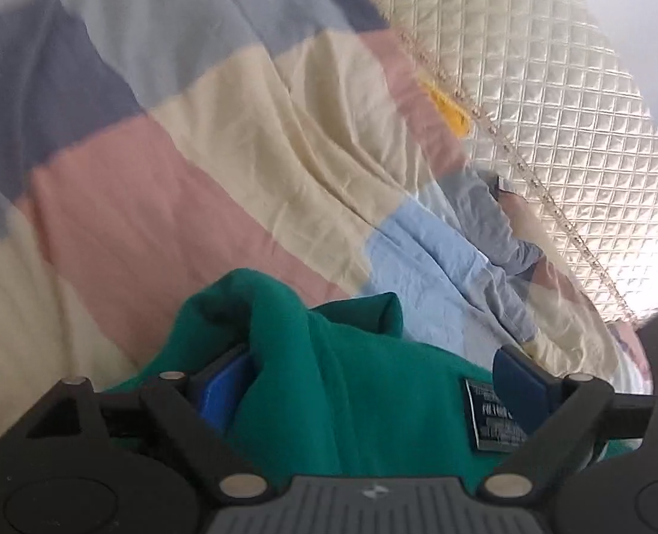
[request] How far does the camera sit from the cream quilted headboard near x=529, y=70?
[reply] approx. 0.831 meters
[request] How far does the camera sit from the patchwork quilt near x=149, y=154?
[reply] approx. 0.311 meters
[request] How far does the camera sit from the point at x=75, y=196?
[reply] approx. 0.233 meters
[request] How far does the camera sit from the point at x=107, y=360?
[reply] approx. 0.199 meters
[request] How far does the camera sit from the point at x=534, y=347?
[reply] approx. 0.664 meters
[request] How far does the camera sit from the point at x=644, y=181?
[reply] approx. 0.948 meters
